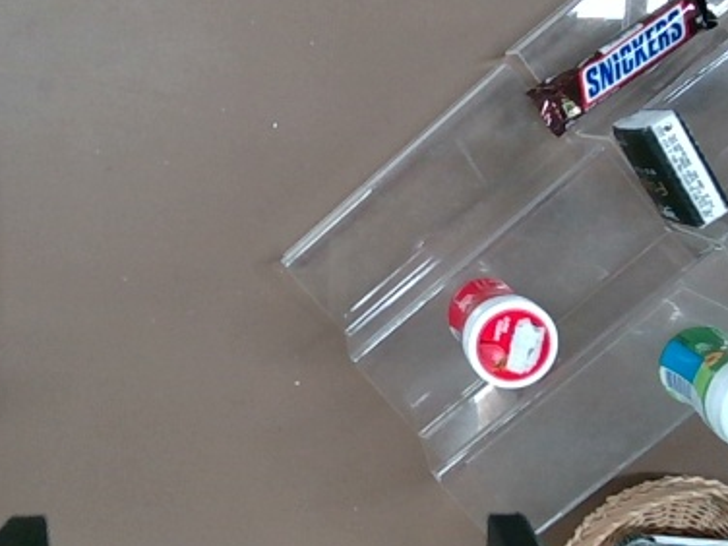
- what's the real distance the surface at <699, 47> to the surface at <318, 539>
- Somewhere around 48.1 centimetres.
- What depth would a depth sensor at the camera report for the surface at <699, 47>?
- Roughly 57.0 centimetres from the viewpoint.
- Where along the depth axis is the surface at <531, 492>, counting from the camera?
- Around 54.7 centimetres.
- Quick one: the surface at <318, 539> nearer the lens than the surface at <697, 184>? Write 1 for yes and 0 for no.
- 0
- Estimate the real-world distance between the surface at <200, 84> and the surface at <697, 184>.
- approx 34.9 centimetres
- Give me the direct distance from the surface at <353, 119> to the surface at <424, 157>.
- Close to 6.2 centimetres.
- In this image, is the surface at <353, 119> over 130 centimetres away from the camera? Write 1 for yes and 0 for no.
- 0
